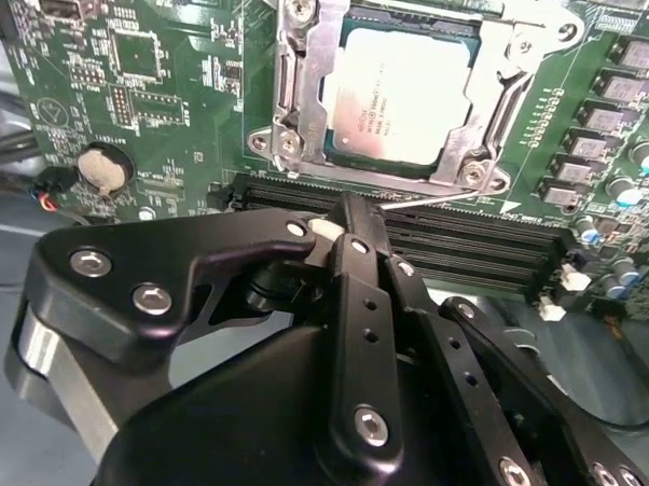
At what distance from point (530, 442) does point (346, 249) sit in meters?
0.06

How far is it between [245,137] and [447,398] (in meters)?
0.13

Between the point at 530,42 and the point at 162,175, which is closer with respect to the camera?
the point at 530,42

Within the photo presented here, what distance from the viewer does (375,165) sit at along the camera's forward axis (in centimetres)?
16.3

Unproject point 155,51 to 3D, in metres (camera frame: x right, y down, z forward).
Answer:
(-0.060, -0.068, 0.150)

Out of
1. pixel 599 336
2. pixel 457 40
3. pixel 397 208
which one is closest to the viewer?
pixel 457 40

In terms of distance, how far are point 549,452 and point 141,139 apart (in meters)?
0.17

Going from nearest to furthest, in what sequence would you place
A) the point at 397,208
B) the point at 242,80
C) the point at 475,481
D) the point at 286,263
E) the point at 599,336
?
1. the point at 475,481
2. the point at 286,263
3. the point at 242,80
4. the point at 397,208
5. the point at 599,336

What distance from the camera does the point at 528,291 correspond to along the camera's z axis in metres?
0.20

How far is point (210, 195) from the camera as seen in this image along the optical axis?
16.6 cm

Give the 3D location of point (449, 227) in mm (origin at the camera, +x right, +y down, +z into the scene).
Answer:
(54, -7, 184)

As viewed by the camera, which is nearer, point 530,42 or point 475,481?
point 475,481

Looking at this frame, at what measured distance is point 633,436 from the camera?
16.5 cm

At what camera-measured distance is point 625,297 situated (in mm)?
199

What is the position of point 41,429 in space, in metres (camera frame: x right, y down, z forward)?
(-0.096, 0.063, 0.144)

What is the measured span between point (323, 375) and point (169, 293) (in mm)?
30

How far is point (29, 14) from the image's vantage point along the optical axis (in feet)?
0.48

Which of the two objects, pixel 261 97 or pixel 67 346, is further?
pixel 261 97

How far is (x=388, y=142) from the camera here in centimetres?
15.4

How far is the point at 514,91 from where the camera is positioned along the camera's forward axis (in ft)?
0.46

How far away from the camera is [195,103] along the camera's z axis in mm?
161

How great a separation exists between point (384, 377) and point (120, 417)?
4.1cm

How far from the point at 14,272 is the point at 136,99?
0.10 meters
